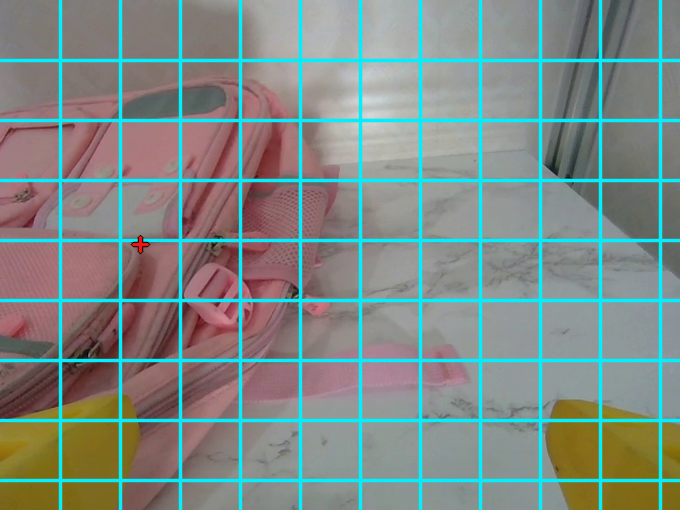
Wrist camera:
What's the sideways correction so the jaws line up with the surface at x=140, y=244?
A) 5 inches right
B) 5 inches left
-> B
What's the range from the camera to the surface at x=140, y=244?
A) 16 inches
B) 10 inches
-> B
